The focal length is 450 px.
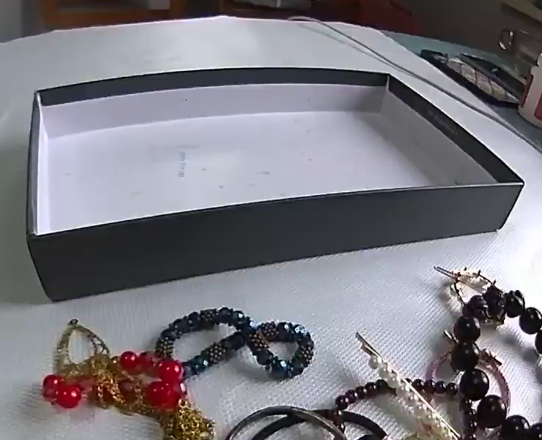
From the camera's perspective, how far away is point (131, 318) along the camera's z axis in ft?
0.615

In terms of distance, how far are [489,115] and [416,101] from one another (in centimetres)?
18.9

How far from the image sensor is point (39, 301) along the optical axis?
186 mm

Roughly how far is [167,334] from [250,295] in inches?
1.85

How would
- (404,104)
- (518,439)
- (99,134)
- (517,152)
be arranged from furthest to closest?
(517,152) > (404,104) > (99,134) > (518,439)

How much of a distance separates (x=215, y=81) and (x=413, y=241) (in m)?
0.183

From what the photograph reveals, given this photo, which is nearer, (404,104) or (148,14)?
(404,104)

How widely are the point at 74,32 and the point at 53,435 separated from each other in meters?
0.564

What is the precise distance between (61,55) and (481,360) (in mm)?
503

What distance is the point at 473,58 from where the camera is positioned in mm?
692

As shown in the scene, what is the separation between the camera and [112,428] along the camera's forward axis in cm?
14.5

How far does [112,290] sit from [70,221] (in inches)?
2.37

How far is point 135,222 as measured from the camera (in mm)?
176

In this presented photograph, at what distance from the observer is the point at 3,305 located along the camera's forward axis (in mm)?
181

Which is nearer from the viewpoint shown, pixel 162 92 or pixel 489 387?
pixel 489 387

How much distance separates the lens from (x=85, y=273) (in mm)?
183

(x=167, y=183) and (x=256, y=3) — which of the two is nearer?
(x=167, y=183)

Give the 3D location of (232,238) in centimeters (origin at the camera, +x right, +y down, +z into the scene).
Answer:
(-1.8, 0.8, 20.4)

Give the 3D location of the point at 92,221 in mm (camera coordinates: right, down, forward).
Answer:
(-96, -1, 233)

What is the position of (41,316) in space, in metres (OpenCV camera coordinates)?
(-0.103, 0.041, 0.180)

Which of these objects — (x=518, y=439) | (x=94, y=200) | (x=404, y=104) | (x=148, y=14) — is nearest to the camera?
(x=518, y=439)

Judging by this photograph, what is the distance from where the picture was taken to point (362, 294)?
0.728 ft

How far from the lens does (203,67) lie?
0.447 metres
